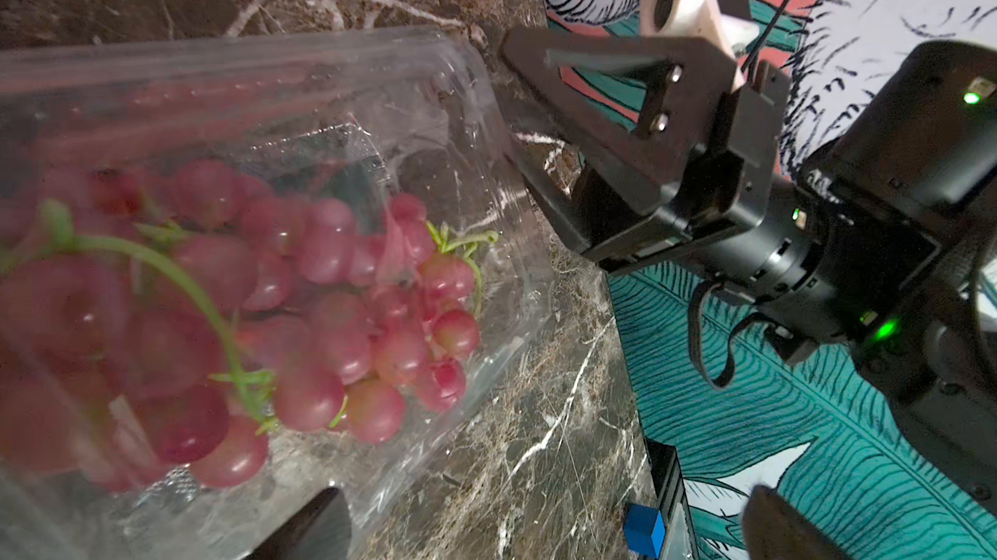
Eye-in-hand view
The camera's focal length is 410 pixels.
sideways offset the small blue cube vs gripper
Right by 10.6 centimeters.
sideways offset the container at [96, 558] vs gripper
Left by 13.2 centimeters.
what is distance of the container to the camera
12.0 centimeters.
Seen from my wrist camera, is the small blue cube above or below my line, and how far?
Down by 30.4 centimeters.
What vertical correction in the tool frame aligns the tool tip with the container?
Down by 3.5 centimeters.
